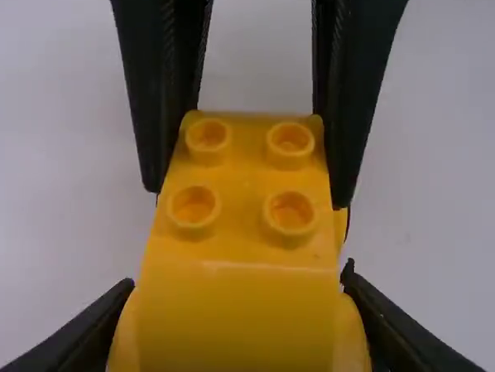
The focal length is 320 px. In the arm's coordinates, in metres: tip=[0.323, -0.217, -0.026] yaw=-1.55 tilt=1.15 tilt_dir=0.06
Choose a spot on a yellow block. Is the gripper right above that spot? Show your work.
Yellow block: pixel (236, 292)
Going straight down, the gripper lands at: (238, 293)
Gap right in the picture: about 0.004 m
Gap up in the picture: about -0.015 m
Picture right, in the arm's axes = (cos(yaw), sin(yaw)) = (cos(-1.55), sin(-1.55)) = (0.021, -1.000)
Picture up, in the arm's axes = (-sin(yaw), cos(yaw)) = (1.000, 0.021)
Move = gap right * picture right + gap up * picture up = 0.004 * (0.021, -1.000) + (-0.015) * (1.000, 0.021) = (-0.015, -0.004) m
Target = tip + move = (0.323, -0.217) + (-0.015, -0.004) = (0.308, -0.221) m
Length of the move = sqrt((-0.015)^2 + (-0.004)^2) = 0.016 m
Lined up (within 0.02 m)? 0.016 < 0.02, so yes
